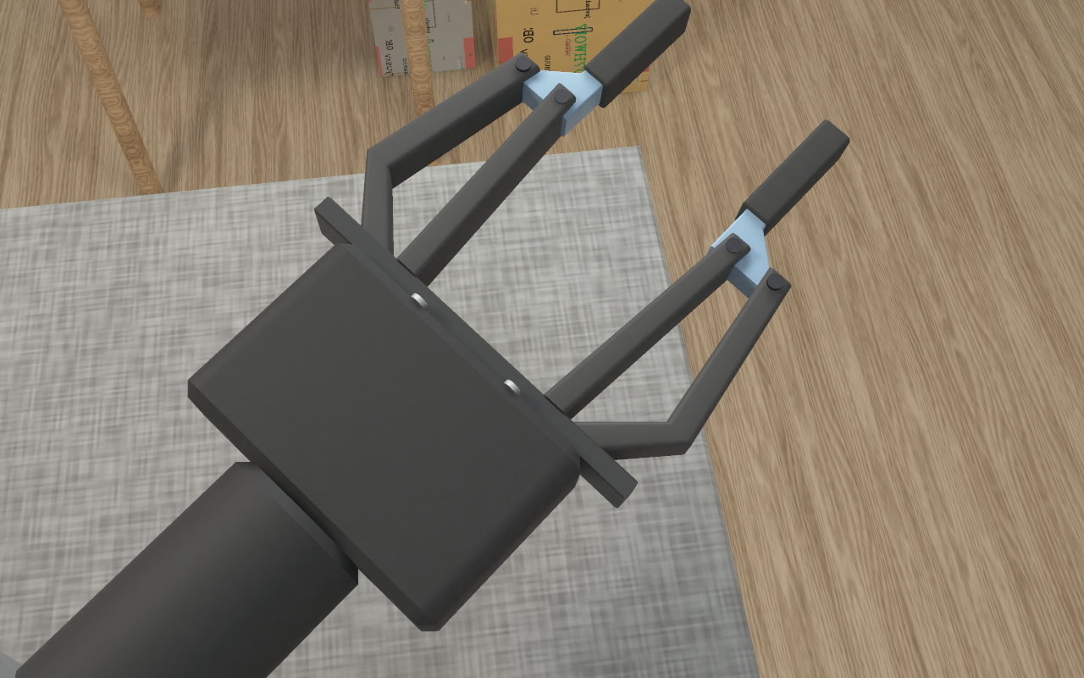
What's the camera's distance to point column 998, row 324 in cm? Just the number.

156

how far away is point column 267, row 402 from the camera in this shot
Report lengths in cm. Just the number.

31

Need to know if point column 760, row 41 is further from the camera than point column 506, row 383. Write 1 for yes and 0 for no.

1

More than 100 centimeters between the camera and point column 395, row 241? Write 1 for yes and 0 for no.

0

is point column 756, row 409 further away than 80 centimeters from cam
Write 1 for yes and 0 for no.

1

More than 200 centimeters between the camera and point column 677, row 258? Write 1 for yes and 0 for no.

0

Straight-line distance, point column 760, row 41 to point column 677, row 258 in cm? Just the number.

43

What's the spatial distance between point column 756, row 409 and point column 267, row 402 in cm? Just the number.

123

